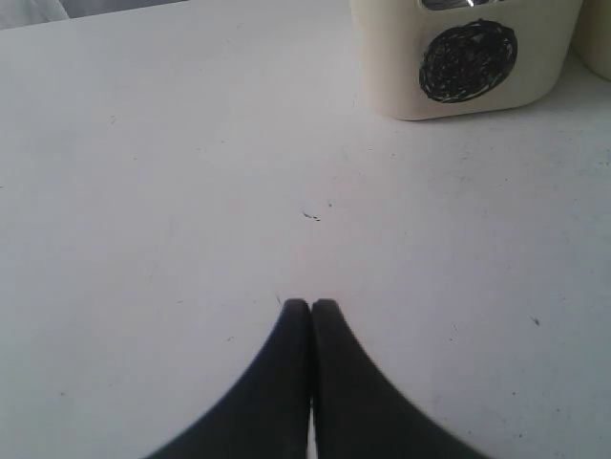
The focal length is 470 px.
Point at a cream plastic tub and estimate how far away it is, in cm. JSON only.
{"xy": [491, 56], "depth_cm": 32.6}
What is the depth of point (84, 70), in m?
0.543
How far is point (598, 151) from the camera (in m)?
0.323
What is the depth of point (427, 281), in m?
0.268
